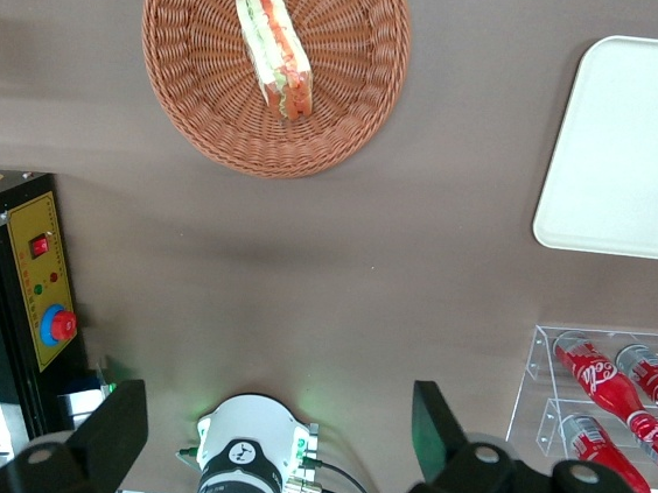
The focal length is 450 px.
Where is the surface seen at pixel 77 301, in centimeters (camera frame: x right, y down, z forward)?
(-39.1, 8.5, 69.0)

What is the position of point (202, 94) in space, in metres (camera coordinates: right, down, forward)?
(-0.158, -0.189, 0.556)

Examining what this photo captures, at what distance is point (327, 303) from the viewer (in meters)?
0.681

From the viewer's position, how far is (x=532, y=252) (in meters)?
0.641

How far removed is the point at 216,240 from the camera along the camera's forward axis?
64.6 cm

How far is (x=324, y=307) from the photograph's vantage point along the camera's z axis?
683 mm

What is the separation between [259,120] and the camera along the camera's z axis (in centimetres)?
56.7

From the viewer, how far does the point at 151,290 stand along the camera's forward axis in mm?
680

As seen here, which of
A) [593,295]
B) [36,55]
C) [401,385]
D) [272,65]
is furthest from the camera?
[401,385]

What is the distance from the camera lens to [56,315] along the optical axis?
619 mm

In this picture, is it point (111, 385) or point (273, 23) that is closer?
point (273, 23)

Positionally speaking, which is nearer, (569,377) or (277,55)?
(277,55)

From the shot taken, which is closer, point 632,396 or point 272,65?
point 272,65

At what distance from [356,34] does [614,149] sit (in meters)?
0.358

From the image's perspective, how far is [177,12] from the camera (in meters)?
0.510

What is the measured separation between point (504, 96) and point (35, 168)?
63.0cm

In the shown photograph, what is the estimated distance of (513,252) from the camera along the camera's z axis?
64.2 cm

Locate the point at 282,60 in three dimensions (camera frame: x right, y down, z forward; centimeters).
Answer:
(-4.6, -18.4, 44.3)

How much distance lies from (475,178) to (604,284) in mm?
255

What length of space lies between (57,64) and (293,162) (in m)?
0.326

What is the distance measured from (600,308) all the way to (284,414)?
50.6cm

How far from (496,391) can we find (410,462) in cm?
20.3

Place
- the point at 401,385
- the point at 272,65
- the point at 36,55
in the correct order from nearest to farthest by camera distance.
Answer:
the point at 272,65 → the point at 36,55 → the point at 401,385
